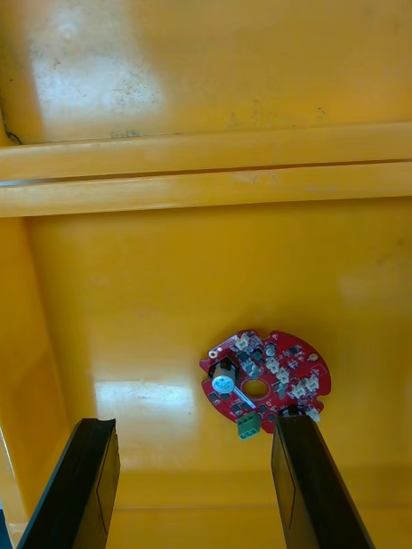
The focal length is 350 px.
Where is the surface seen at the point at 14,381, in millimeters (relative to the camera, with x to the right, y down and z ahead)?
(-120, 67, 217)

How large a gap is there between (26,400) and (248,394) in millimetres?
155

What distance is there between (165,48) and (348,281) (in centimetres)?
18.6

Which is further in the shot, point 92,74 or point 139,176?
point 92,74

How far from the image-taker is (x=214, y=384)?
0.791ft

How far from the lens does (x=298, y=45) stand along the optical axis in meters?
0.194

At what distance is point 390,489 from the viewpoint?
299 mm

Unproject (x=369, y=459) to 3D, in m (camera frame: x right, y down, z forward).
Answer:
(0.134, 0.151, 0.289)

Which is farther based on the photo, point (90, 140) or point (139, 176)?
point (90, 140)

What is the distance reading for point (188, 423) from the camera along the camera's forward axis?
0.282m

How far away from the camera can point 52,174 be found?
15.8 cm

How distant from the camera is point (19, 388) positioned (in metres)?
0.222

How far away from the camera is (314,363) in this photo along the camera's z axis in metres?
0.244

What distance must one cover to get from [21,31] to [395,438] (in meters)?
0.384

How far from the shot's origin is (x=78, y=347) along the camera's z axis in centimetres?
26.2

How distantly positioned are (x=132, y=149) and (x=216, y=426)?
0.729 ft

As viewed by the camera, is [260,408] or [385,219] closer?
[385,219]

